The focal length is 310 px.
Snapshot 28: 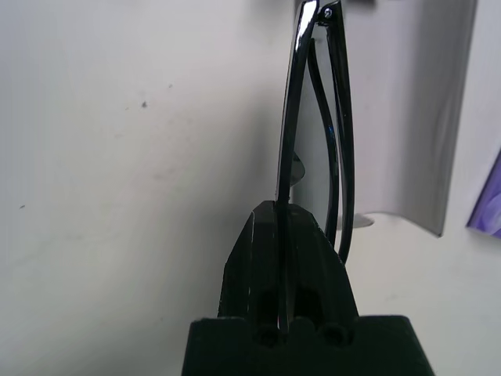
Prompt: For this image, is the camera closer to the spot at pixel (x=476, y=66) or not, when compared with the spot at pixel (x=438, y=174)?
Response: No

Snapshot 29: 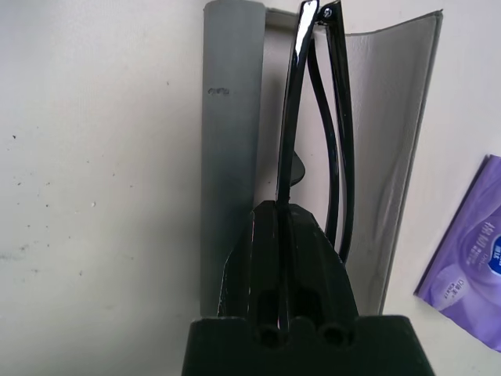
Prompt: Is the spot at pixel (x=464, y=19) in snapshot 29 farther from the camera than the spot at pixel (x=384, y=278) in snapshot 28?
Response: No

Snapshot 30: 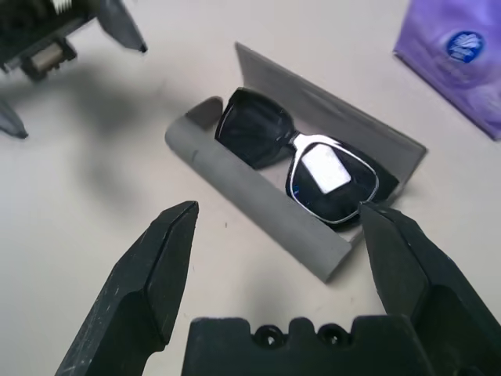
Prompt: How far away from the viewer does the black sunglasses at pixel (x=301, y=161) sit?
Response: 20.5 centimetres

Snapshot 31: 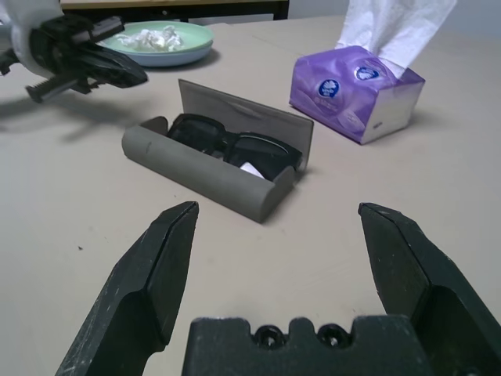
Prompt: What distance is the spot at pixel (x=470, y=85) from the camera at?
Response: 52.4 centimetres

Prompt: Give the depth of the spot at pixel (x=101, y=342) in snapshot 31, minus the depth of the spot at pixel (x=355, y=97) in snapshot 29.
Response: -9.6 centimetres

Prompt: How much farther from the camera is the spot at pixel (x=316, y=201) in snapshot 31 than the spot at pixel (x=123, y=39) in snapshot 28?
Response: 9.0 centimetres

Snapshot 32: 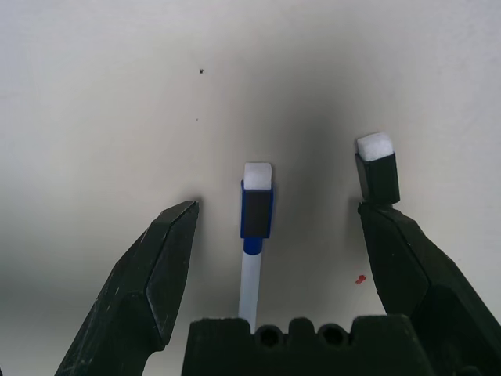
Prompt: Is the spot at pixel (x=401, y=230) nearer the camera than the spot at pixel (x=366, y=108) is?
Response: Yes

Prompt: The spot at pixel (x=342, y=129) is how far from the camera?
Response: 11.9 centimetres

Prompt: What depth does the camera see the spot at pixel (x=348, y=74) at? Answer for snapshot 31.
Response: 32.4 centimetres

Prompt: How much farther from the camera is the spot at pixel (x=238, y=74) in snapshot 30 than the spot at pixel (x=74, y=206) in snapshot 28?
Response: 10.3 centimetres

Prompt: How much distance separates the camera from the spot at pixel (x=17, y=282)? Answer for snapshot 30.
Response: 19.3 centimetres

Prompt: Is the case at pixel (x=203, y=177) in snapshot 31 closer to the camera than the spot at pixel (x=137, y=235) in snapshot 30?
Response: No

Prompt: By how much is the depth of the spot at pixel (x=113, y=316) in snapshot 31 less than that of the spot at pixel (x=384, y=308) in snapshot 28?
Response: 20.5 centimetres

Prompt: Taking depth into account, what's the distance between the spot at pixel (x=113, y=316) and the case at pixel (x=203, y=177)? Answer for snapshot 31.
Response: 17.9 centimetres

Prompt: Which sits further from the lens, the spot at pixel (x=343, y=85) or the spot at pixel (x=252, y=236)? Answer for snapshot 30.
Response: The spot at pixel (x=343, y=85)

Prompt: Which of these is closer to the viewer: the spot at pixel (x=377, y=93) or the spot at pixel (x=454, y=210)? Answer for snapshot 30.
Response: The spot at pixel (x=454, y=210)

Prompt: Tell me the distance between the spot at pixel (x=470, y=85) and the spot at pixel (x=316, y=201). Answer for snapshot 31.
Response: 46.5 centimetres

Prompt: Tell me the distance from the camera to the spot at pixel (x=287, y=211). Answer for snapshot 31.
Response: 24.1 centimetres

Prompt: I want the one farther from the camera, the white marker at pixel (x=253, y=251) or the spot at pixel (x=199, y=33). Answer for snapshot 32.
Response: The white marker at pixel (x=253, y=251)

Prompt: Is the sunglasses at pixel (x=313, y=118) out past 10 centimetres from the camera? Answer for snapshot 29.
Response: Yes

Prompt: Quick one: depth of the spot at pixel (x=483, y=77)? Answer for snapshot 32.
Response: 11.4 centimetres

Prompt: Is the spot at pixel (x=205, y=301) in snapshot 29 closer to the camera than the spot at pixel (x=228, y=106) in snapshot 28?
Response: Yes

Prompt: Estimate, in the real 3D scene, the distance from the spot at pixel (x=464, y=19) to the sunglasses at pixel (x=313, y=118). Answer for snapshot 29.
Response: 11.2 centimetres

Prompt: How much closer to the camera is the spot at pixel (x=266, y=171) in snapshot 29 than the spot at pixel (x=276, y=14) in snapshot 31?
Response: 123.4 centimetres

